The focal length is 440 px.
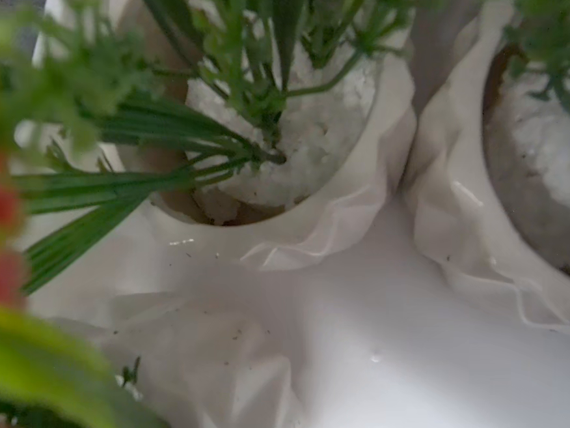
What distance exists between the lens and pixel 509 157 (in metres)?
0.120

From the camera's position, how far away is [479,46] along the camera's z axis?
0.344 ft

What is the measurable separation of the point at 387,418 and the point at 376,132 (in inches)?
4.42

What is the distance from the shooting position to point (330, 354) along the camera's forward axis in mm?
174

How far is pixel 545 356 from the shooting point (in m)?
0.161

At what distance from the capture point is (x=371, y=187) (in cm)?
11.1

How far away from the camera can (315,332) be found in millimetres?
176

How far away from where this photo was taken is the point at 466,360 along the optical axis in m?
0.165

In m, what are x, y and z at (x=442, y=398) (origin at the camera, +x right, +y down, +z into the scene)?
(0.057, 0.065, 0.166)

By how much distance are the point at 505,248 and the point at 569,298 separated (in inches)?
0.59

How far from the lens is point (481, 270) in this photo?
0.370 ft

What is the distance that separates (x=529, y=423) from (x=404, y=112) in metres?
0.119

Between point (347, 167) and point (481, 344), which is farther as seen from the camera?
point (481, 344)

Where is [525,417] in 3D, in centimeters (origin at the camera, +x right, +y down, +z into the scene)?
(8.4, 6.8, 16.0)

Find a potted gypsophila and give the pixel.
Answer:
(222,382)
